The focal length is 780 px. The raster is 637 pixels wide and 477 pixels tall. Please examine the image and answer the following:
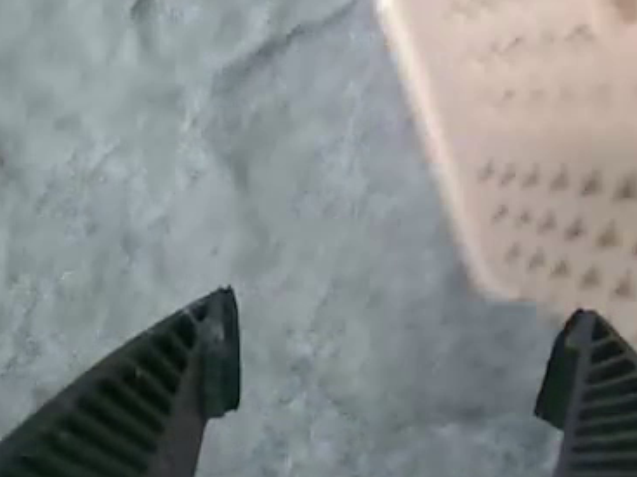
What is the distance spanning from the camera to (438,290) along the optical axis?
0.311 meters

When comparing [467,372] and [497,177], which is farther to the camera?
[467,372]

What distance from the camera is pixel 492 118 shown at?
25.2 centimetres

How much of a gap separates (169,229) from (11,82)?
0.073 metres

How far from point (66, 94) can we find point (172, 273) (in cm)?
7.3

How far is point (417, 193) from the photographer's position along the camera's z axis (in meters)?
0.304

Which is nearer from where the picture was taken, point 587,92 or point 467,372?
point 587,92

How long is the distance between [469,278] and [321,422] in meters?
0.081

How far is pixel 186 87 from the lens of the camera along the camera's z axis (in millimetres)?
276

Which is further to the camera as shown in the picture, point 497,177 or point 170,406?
point 497,177

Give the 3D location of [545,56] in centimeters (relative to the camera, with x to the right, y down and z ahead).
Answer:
(6.0, -4.8, 20.7)

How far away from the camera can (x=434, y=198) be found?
12.06 inches

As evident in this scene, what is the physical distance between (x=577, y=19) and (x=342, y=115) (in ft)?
0.390

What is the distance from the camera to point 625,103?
0.181 metres

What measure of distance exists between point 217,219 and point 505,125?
0.107 meters

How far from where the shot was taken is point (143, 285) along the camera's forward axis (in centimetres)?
27.9

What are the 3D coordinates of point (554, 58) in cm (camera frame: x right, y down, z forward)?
(6.1, -4.7, 20.3)

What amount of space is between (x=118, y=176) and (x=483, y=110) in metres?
0.127

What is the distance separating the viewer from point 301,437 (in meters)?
0.301

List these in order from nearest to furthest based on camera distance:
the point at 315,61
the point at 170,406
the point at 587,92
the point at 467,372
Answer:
the point at 170,406 → the point at 587,92 → the point at 315,61 → the point at 467,372

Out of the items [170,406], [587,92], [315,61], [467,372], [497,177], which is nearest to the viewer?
[170,406]

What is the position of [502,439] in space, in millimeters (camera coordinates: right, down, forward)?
(74, 81, 324)

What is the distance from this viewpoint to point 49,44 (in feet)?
0.864
